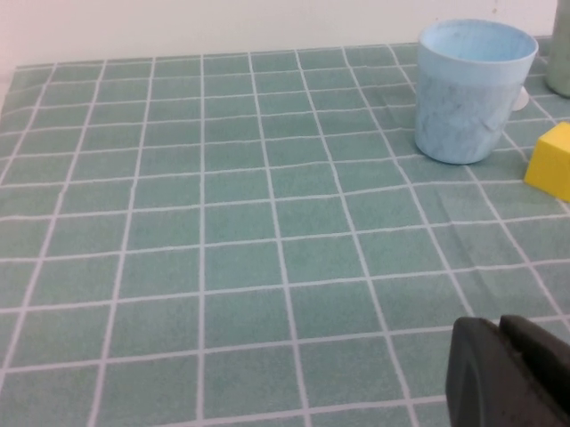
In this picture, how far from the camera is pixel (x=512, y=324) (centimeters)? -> It's roughly 10.9 cm from the lens.
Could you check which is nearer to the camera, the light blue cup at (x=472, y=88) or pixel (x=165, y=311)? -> Closer: pixel (x=165, y=311)
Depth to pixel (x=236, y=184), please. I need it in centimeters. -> It's roughly 39.1 cm from the lens.
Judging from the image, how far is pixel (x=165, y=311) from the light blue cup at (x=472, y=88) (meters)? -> About 0.240 m.
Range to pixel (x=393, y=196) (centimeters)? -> The camera is 37.8 cm from pixel (x=393, y=196).
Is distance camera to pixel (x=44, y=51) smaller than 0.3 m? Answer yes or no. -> No
